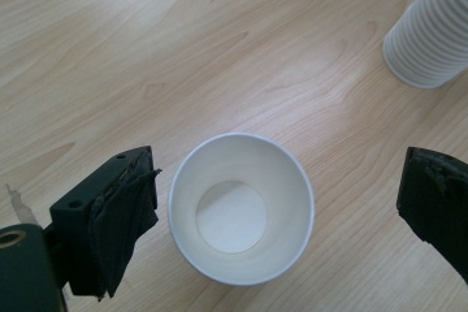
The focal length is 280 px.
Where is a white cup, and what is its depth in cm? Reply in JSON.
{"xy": [241, 208], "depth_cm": 21.4}
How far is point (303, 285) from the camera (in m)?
0.20
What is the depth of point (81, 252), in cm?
6.3
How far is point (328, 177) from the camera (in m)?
0.23
